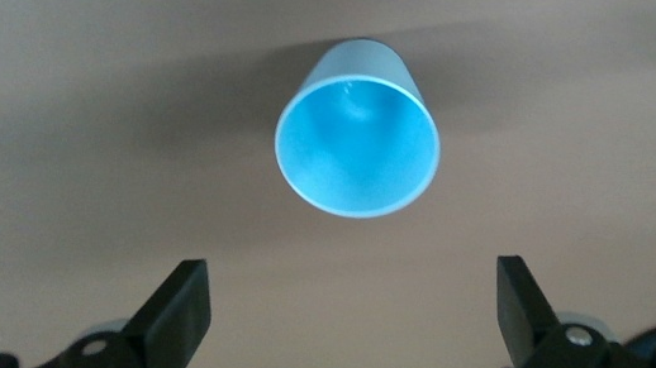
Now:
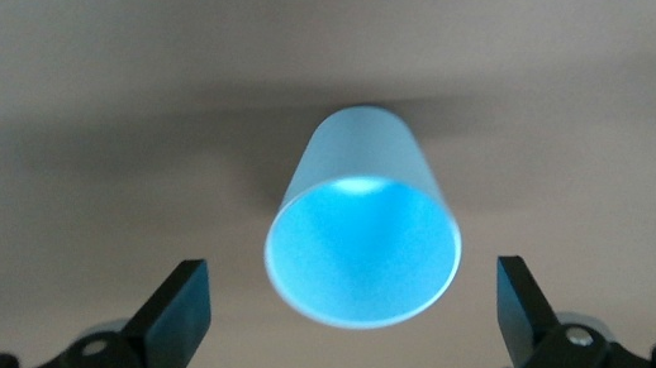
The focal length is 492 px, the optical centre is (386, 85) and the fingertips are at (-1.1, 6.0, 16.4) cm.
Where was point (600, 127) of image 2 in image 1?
[578, 48]
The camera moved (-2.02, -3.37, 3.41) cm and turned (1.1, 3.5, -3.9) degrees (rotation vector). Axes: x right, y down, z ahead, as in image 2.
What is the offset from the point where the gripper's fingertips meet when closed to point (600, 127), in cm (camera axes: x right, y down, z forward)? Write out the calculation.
Match in image 1: (578, 48)
Lens distortion: small
Without the rotation = (578, 48) rotated by (-1.1, -3.5, 3.9) degrees = (546, 70)
Disparity in y = 70 - 127 = -57 px
Pixels from centre = 70 - 85 = -15 px
Depth = (focal length * move down - pixels from centre * move ahead) / disparity = (492 * (-3.37) - (-15) * 3.41) / (-57) = (-1658.04 - (-51.15)) / (-57) = -1606.89 / (-57) = 28.2 cm
Right of the camera = (x - centre x) * depth / focal length = (600 - 386) * 28.2 / 492 = 12.3 cm
Down from the camera = (y - centre y) * depth / focal length = (127 - 85) * 28.2 / 492 = 2.4 cm
From the fingertips = (right, down, depth) - fingertips = (12.3, 2.4, 28.2) - (-1.1, 6.0, 16.4) = (13.4, -3.6, 11.8) cm
Between the fingers? no
